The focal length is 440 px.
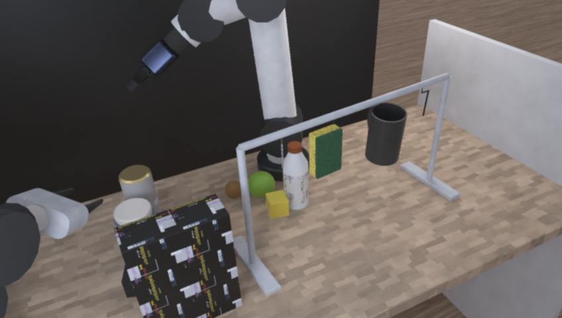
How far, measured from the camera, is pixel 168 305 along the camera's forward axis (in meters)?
0.698

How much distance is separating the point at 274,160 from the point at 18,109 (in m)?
0.676

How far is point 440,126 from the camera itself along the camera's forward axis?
96.5cm

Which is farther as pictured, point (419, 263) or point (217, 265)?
point (419, 263)

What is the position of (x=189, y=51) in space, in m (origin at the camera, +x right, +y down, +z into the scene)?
(-0.261, -0.308, 1.265)

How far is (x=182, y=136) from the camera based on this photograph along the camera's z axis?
54.74 inches

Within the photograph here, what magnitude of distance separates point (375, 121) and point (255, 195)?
0.345 meters

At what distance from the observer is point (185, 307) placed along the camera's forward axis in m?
0.718

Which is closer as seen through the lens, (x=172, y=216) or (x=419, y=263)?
(x=172, y=216)

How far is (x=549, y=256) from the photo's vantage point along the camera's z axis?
3.638ft

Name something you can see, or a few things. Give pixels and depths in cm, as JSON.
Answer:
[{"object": "bottle", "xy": [295, 176], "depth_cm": 94.3}, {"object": "block", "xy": [277, 204], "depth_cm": 95.2}, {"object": "box", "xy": [182, 261], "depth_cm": 66.7}, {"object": "sponge", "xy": [325, 151], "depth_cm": 78.4}]

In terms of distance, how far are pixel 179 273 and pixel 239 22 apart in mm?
839

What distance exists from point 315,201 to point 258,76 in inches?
12.19

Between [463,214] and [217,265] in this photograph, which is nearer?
[217,265]

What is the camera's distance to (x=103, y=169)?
1.326 m

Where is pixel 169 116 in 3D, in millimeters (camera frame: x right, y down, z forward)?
(-336, -129, 1337)

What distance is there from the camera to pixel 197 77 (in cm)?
131.4

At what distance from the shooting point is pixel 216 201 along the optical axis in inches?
27.21
